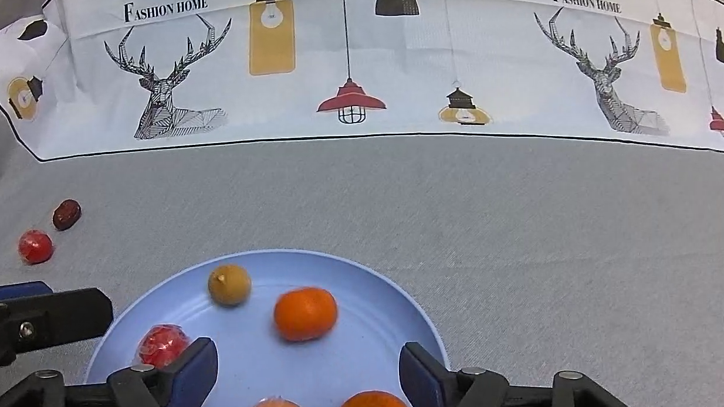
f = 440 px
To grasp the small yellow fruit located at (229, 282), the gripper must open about 1.1 in.
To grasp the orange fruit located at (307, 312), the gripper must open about 1.5 in.
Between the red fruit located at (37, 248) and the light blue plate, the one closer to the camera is the light blue plate.
